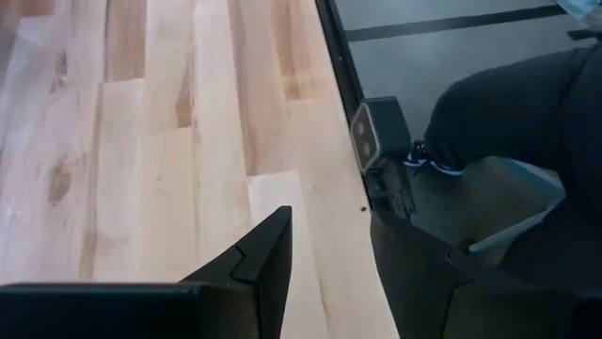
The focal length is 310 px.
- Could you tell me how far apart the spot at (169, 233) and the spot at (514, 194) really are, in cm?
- About 125.3 cm.
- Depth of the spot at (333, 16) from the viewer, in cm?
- About 32.6 cm.
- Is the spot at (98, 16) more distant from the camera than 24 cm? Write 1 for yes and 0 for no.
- 1
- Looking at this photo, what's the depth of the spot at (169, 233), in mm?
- About 237 mm.
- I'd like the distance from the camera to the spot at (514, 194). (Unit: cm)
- About 111.8 cm.
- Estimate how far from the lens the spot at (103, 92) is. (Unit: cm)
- About 28.7 cm.
